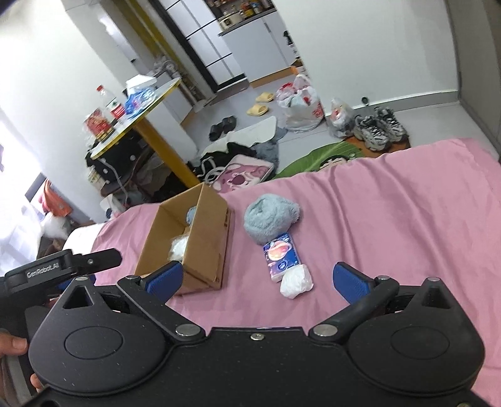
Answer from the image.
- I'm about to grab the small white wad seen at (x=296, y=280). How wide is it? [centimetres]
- 5.1 centimetres.
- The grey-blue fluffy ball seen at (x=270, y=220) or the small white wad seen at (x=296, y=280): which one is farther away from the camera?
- The grey-blue fluffy ball.
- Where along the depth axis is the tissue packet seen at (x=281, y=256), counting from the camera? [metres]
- 0.373 metres.
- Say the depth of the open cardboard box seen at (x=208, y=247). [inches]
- 16.2 inches.
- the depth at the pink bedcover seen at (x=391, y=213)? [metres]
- 0.323 metres.
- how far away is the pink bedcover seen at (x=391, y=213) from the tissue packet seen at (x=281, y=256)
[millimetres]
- 191 millimetres.
